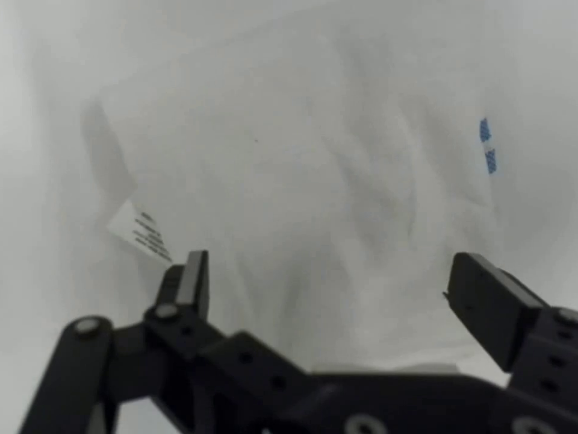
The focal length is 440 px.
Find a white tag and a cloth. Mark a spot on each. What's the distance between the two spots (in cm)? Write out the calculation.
White tag: pixel (132, 225), depth ≈ 22.6 cm
Cloth: pixel (298, 142), depth ≈ 21.0 cm
Gap across the image ≈ 9.2 cm
Depth gap = 22.6 - 21.0 = 1.6 cm
Straight-line distance = sqrt(gap across the image^2 + depth gap^2) = sqrt(9.2^2 + 1.6^2) = 9.3 cm
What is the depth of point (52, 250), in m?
0.23
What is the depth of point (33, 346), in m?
0.25
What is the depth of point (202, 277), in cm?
13.7
